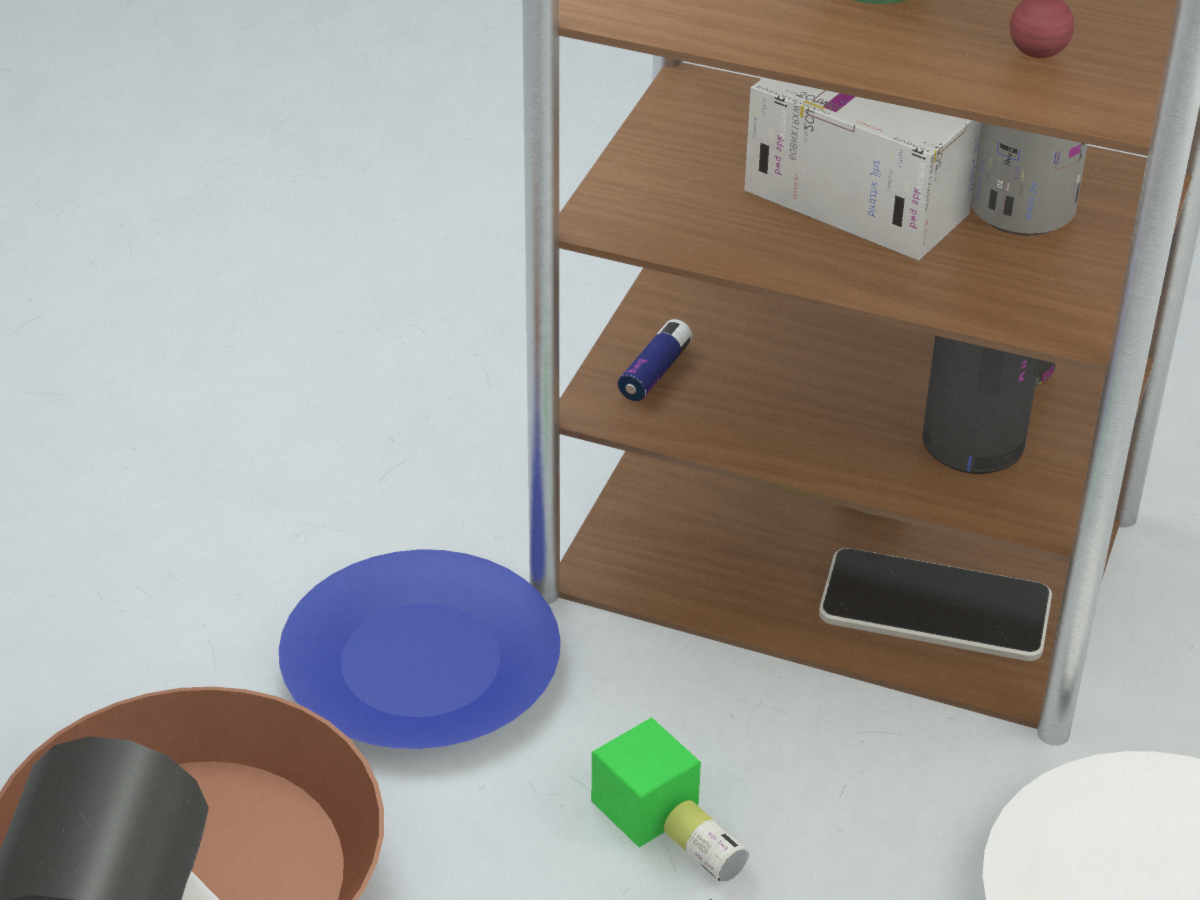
Straight-line distance, the spot at [851, 228] to the battery at [654, 360]? -> 0.6 ft
How far does the phone at [936, 604] lie from the point of view of this shot? -> 5.2 ft
depth of the ball at [1042, 27] -> 4.2 ft
